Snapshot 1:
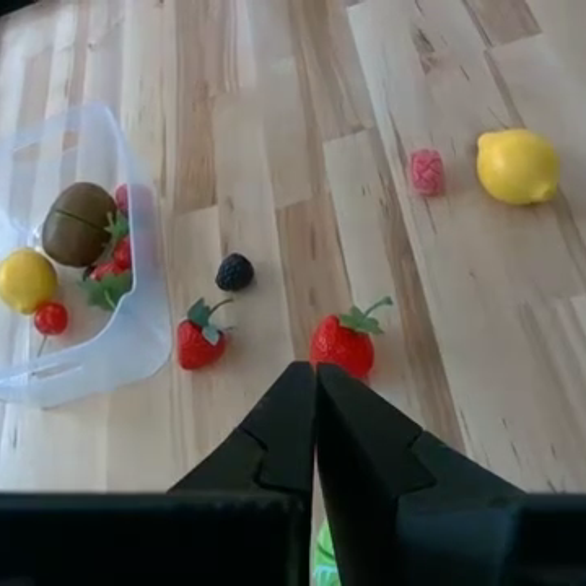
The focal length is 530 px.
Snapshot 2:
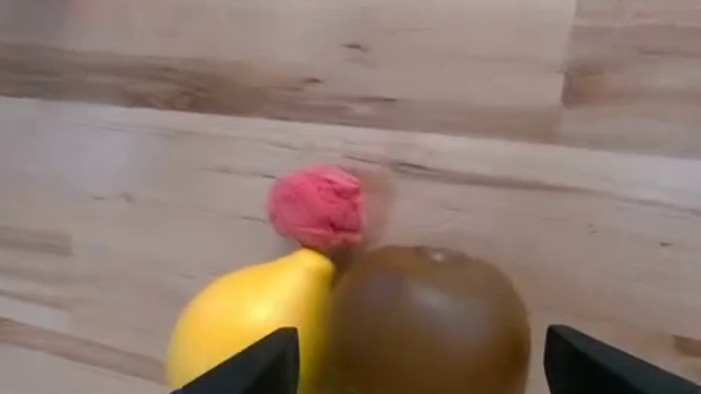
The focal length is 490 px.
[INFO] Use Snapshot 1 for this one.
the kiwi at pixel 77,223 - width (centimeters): 5
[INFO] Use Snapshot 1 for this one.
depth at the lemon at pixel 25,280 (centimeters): 38
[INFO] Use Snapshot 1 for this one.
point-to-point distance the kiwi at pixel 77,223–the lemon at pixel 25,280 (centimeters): 6
